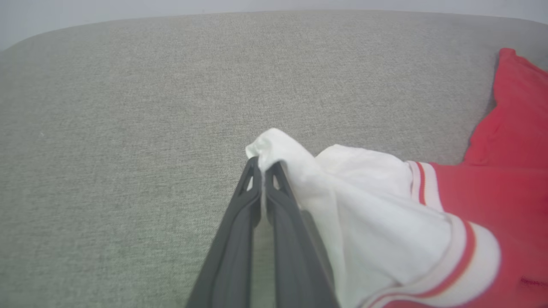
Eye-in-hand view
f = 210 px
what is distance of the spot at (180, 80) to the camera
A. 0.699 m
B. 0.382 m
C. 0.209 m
C. 0.209 m

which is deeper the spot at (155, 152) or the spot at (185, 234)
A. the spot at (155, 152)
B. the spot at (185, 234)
A. the spot at (155, 152)

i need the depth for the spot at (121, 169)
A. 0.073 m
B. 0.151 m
B. 0.151 m

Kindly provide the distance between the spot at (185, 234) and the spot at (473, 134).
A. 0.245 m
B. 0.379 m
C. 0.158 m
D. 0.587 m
A. 0.245 m

